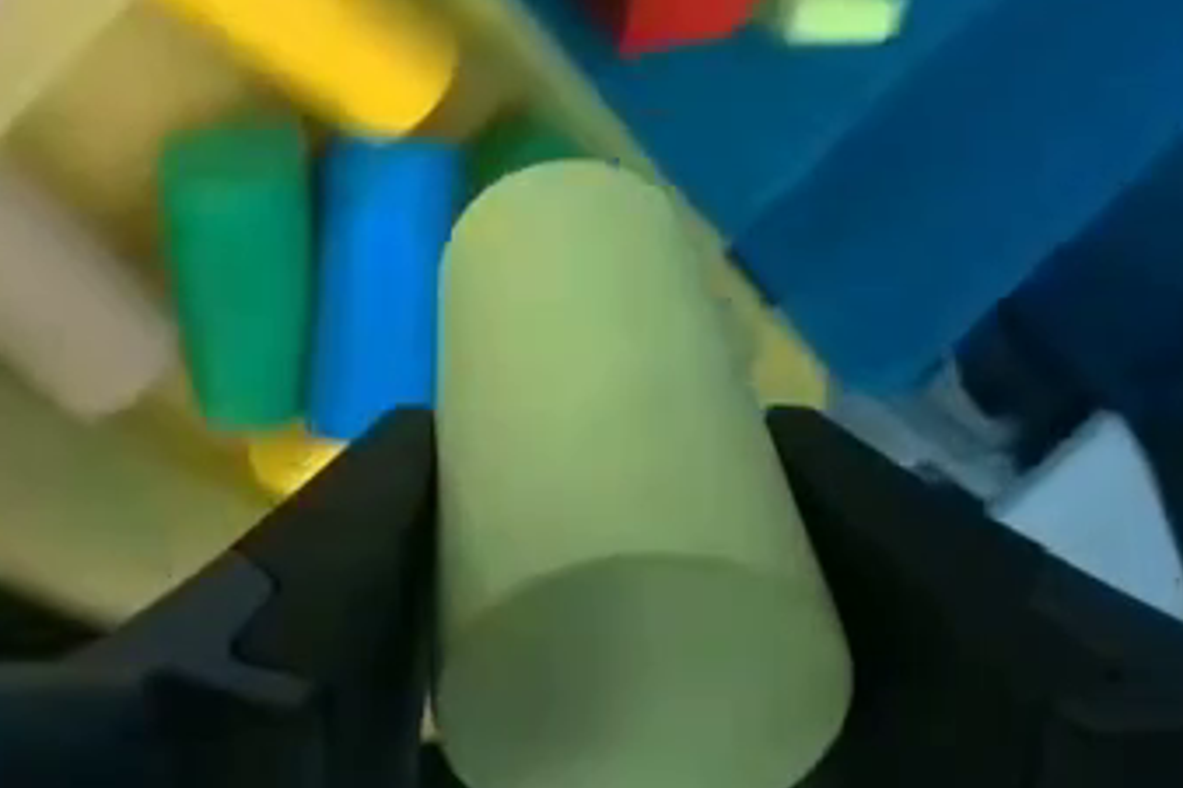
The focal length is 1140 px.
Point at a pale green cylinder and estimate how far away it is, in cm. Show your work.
Location: (642, 677)
Endpoints: (437, 498), (791, 502)
Size in the image = √((791 - 437)² + (502 - 498)²) = 354 px
Actual size ≈ 2.6 cm
Depth = focal length × actual size / size in the image = 1140 × 2.6 / 354 = 8.4 cm
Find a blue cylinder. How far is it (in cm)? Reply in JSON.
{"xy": [393, 183], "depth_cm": 22.6}
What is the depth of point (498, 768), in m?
0.080
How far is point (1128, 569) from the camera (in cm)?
71.1
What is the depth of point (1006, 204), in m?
0.270
